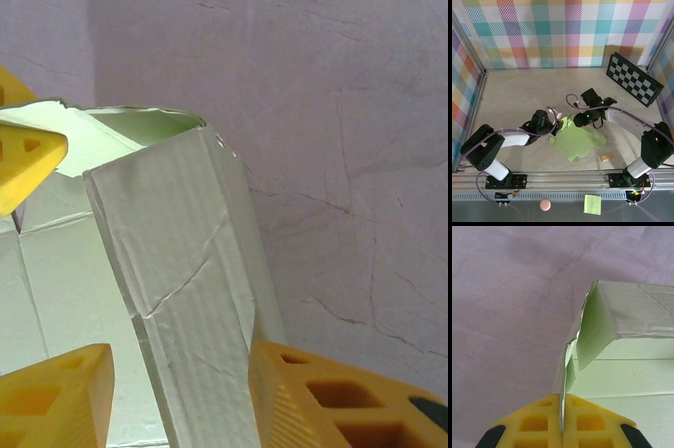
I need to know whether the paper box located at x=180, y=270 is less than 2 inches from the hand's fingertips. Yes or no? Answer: Yes
